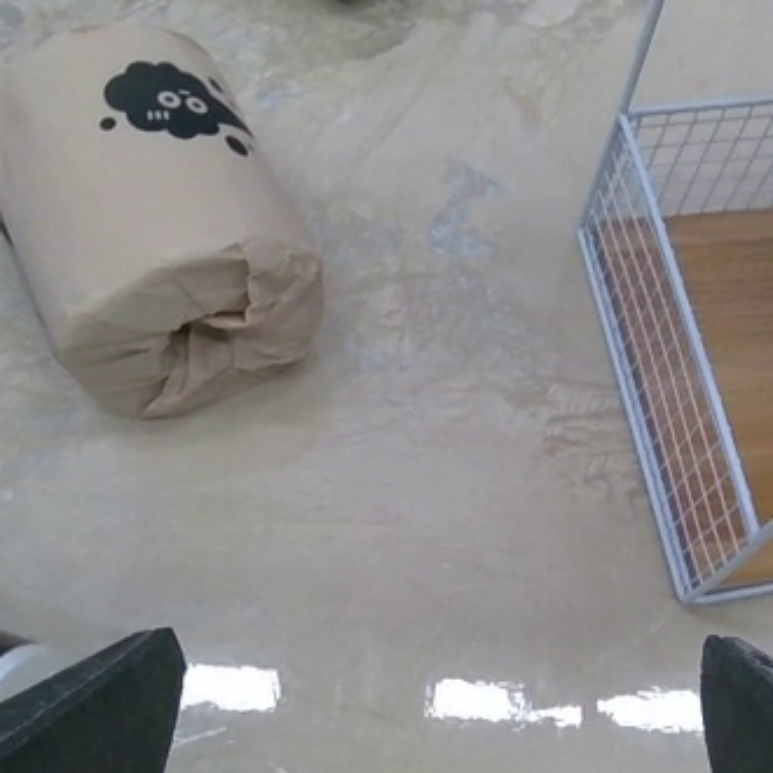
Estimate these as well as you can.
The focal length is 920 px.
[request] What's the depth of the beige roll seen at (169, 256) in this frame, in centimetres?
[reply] 31.4 cm.
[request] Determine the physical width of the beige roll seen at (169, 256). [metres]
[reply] 0.099 m.
